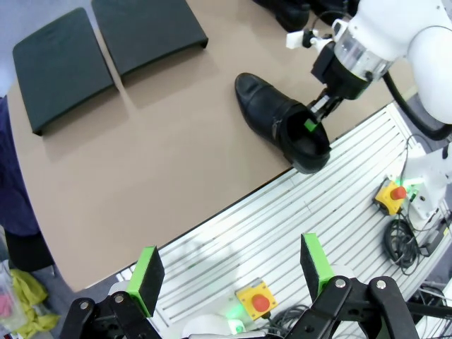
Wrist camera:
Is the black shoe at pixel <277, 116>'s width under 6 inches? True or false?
True

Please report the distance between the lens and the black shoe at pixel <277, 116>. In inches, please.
18.8 inches

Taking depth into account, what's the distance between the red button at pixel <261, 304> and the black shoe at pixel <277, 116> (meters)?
0.401 meters

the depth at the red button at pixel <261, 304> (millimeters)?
516 millimeters

